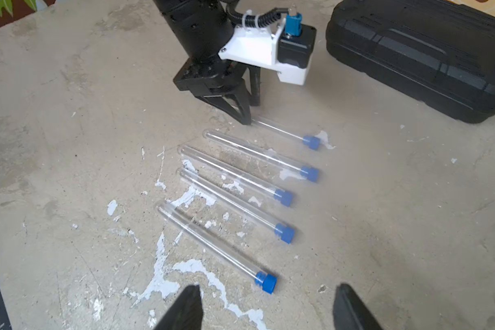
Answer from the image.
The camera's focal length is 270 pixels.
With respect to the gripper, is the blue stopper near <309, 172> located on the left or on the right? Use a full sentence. The blue stopper near <309, 172> lies to the gripper's right.
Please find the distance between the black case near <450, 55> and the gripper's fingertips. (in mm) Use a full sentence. The black case near <450, 55> is located 371mm from the end effector's fingertips.
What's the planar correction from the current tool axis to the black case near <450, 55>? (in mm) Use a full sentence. The alignment correction needed for the black case near <450, 55> in the gripper's own frame is 228mm right and 29mm up.
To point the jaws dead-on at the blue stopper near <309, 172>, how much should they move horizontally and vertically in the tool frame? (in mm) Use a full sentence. Aligning the claw with the blue stopper near <309, 172> in the gripper's own frame takes 50mm right and 86mm down.
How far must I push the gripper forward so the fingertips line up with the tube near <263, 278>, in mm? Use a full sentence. Looking down the gripper's axis, the fingertips are behind the tube near <263, 278> by 126mm.
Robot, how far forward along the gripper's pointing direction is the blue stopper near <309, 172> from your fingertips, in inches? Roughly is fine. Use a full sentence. In the pointing direction, the distance still to close between the jaws and the blue stopper near <309, 172> is 9in.
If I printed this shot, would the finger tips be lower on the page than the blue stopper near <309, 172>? Yes.
